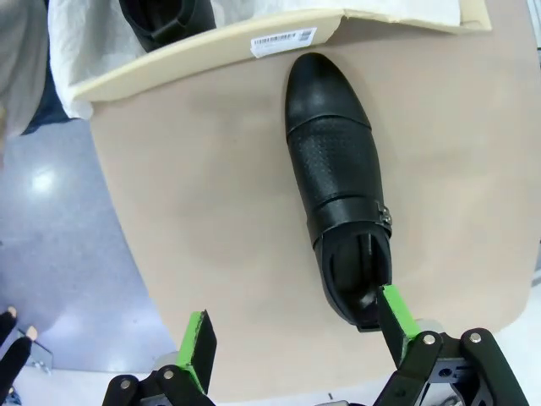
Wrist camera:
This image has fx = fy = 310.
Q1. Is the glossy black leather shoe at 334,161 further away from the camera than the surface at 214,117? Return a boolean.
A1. false

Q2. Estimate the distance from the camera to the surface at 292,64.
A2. 29.0cm

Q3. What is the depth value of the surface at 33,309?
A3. 149.8cm

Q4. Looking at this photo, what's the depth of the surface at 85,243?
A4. 133.6cm

